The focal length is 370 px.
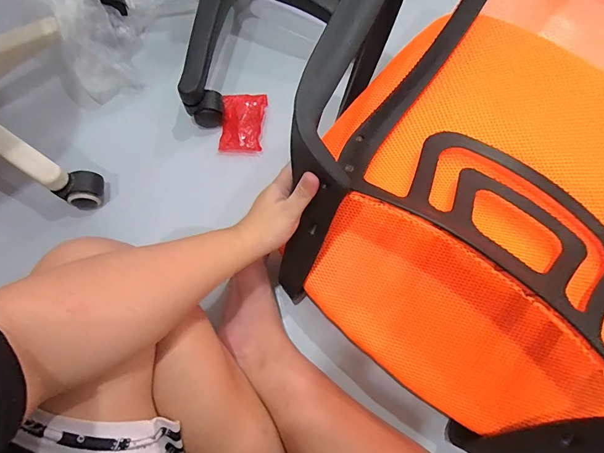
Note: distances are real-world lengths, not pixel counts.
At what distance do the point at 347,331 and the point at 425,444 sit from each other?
178mm

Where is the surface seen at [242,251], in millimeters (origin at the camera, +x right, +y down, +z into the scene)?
(-57, 24, 349)

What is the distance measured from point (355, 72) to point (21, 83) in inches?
22.79

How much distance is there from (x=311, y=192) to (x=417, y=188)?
113mm

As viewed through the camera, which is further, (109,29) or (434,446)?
(109,29)

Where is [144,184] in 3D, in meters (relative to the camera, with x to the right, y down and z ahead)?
(-0.266, -0.071, 0.600)

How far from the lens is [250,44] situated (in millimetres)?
671

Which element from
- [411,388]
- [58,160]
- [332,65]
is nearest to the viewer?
[332,65]

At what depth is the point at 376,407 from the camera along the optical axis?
49.6 cm

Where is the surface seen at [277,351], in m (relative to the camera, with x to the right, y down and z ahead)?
(-0.030, 0.153, 0.449)

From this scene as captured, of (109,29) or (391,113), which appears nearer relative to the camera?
(391,113)

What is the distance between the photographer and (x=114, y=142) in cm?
59.3

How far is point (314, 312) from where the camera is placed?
1.741ft

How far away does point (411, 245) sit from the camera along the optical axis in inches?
14.71

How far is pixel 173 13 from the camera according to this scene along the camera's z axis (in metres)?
0.684

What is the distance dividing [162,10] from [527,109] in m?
0.649

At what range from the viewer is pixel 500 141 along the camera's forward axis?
1.863ft

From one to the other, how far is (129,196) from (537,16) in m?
0.854

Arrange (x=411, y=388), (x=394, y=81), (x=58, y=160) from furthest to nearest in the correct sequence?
(x=58, y=160) > (x=394, y=81) > (x=411, y=388)

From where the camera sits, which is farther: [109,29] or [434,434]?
[109,29]

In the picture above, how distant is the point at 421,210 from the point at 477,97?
300 mm

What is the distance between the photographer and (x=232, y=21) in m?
0.670

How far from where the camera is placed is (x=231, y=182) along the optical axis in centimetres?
69.1
